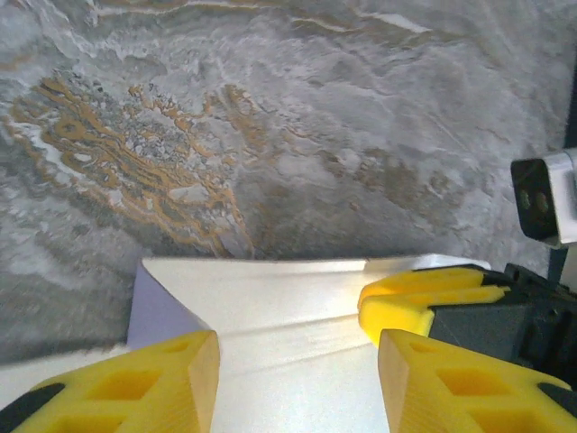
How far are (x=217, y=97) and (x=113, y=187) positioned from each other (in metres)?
0.06

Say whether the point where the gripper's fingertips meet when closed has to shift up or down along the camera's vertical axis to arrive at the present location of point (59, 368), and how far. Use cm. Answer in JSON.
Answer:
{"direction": "down", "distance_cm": 2.0}

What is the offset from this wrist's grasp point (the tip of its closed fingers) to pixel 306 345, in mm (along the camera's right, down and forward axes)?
(6, 35, 101)

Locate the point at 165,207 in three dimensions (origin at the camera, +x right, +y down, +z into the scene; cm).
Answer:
(-5.2, -0.4, 14.4)

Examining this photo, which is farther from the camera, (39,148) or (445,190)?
(445,190)

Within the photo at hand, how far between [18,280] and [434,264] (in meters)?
0.24

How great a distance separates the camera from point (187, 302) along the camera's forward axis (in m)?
0.15

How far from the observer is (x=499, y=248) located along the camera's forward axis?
0.33m

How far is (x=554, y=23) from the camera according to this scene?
344 millimetres

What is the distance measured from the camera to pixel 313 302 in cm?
19.2

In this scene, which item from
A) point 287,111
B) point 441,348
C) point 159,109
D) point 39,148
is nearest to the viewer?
point 441,348

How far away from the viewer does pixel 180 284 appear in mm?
147

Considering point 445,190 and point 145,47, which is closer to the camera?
point 145,47

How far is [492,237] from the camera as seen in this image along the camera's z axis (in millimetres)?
314

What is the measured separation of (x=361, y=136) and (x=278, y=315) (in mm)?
110

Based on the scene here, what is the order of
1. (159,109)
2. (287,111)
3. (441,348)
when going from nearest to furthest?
(441,348) < (159,109) < (287,111)

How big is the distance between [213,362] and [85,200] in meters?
0.08

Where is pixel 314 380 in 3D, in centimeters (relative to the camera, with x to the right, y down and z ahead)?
(1.2, 9.3, 20.1)

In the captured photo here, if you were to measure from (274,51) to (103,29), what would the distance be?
0.07 metres

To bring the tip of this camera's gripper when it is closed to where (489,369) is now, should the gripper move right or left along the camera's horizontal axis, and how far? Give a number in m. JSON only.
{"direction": "right", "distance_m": 0.037}

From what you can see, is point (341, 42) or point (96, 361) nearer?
point (96, 361)

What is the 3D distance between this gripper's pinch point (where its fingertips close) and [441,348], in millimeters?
36

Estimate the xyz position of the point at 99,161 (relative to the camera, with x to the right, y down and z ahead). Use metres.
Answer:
(-0.070, -0.020, 0.128)

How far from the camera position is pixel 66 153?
122mm

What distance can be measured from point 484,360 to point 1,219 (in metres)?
0.14

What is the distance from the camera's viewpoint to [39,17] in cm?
11.4

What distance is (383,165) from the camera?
0.22 metres
